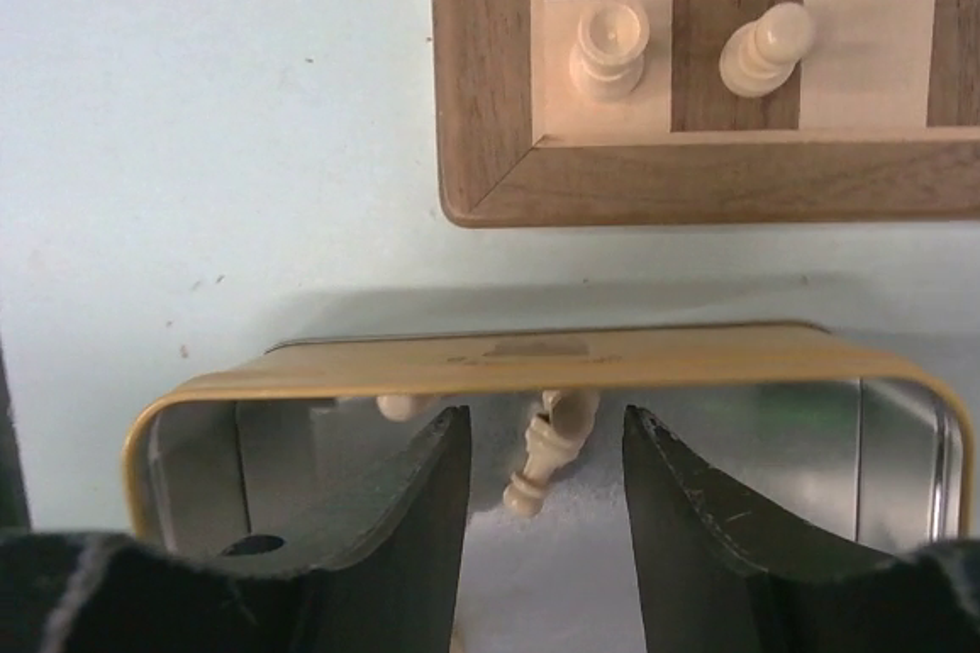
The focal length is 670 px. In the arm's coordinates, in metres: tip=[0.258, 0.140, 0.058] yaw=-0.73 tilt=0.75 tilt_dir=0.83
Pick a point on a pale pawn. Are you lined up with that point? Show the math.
Pale pawn: pixel (763, 53)
Where the gripper would land if it went straight down: (544, 400)
Gap right in the image: about 0.045 m
Gap up in the image: about 0.078 m
Image right, in the arm's axes = (cos(yaw), sin(yaw)) = (cos(-0.73), sin(-0.73)) = (0.745, -0.667)
Image up, in the arm's axes = (-sin(yaw), cos(yaw)) = (0.667, 0.745)
Move = gap right * image right + gap up * image up = 0.045 * (0.745, -0.667) + 0.078 * (0.667, 0.745) = (0.086, 0.028) m
Goal = tip + move = (0.258, 0.140) + (0.086, 0.028) = (0.344, 0.168) m
Length of the move = sqrt(0.086^2 + 0.028^2) = 0.090 m
Lined up (within 0.02 m)? 0.090 >= 0.02, so no
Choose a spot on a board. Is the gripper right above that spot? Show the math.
Board: pixel (913, 112)
Where the gripper would land if it went straight down: (544, 400)
Gap right in the image: about 0.087 m
Gap up in the image: about 0.070 m
Image right, in the arm's axes = (cos(yaw), sin(yaw)) = (cos(-0.73), sin(-0.73)) = (0.745, -0.667)
Image up, in the arm's axes = (-sin(yaw), cos(yaw)) = (0.667, 0.745)
Move = gap right * image right + gap up * image up = 0.087 * (0.745, -0.667) + 0.070 * (0.667, 0.745) = (0.112, -0.006) m
Goal = tip + move = (0.258, 0.140) + (0.112, -0.006) = (0.370, 0.134) m
Length of the move = sqrt(0.112^2 + (-0.006)^2) = 0.112 m
Lined up (within 0.02 m)? 0.112 >= 0.02, so no
